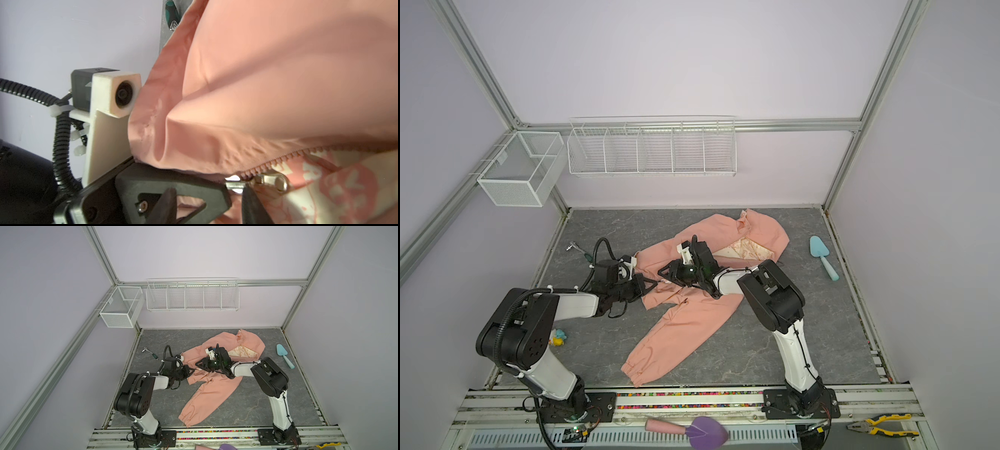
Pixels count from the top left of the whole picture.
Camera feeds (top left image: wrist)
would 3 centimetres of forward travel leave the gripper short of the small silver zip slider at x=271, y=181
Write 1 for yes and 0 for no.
0
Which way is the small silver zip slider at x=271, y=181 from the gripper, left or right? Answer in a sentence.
To line up with the small silver zip slider at x=271, y=181, the gripper must shift right.
